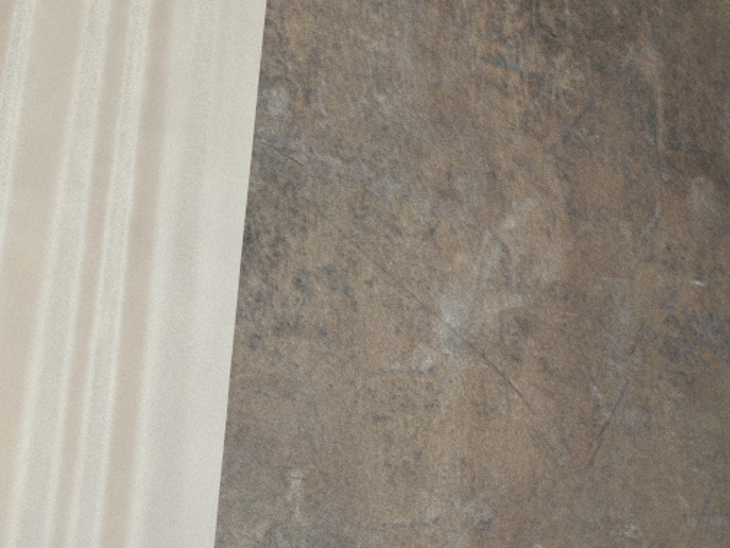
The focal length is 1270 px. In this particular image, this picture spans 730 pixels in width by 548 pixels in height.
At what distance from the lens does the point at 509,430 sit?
4972mm

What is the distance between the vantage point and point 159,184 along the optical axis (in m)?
4.31

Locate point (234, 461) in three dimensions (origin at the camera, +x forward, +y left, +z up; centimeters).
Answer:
(424, 43, -63)

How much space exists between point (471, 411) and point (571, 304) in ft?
2.73

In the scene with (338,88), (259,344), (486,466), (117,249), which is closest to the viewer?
(117,249)

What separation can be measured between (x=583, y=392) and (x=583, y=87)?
5.24ft

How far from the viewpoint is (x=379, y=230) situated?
501 centimetres

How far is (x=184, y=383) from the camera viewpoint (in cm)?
409

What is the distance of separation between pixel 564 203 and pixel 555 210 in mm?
77

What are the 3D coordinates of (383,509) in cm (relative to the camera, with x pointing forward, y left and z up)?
(450, -7, -84)

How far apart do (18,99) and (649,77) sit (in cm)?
339

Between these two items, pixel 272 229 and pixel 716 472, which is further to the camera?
pixel 716 472

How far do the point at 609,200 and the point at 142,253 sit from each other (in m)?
2.52

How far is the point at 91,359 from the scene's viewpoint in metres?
3.92

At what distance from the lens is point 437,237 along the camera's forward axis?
517 cm

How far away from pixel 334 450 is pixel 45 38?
168 cm

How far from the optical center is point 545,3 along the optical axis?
20.3ft

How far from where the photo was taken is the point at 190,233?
433cm

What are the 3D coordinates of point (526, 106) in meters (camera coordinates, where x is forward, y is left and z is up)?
(5.80, -0.73, 0.75)

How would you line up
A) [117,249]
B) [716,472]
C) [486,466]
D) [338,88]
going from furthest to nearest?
1. [716,472]
2. [338,88]
3. [486,466]
4. [117,249]

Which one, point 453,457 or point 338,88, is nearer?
point 453,457

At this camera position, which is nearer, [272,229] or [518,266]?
[272,229]

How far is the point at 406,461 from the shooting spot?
182 inches
